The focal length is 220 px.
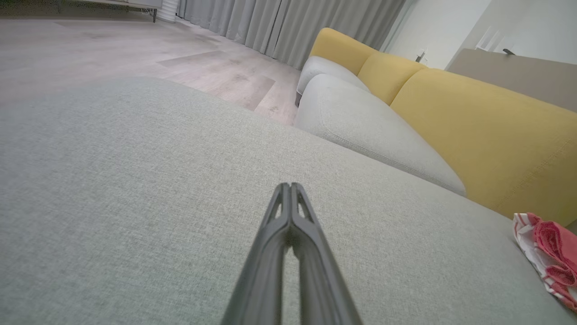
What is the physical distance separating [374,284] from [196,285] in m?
0.147

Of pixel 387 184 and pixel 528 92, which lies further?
pixel 528 92

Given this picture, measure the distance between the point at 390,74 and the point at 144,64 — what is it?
1.745m

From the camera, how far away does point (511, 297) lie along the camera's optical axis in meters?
0.245

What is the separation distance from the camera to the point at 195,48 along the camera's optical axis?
2090 millimetres

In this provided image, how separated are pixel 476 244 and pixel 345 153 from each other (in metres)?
0.244

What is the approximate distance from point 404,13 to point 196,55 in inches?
105.08

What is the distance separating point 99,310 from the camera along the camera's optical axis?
116mm

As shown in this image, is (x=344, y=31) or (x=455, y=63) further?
(x=344, y=31)

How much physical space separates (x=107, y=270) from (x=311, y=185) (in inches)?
7.99

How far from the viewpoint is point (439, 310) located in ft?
0.640

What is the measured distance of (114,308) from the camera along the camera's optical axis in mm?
119

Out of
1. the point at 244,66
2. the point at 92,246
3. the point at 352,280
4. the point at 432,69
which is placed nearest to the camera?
the point at 92,246

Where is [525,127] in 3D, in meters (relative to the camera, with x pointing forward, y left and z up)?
(0.647, -0.738, 0.137)

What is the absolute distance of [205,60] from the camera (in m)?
1.883

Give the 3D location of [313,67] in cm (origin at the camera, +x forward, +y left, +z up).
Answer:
(177.8, -20.2, 84.8)

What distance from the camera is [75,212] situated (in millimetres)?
148

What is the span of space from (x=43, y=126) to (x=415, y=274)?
1.302 feet

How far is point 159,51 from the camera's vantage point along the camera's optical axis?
1.620 meters

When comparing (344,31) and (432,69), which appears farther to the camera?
(344,31)

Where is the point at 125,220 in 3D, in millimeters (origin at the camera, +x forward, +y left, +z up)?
(157, 118, -36)

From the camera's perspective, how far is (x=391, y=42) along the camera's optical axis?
2.893 metres

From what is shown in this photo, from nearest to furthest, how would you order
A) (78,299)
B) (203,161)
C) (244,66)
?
(78,299), (203,161), (244,66)
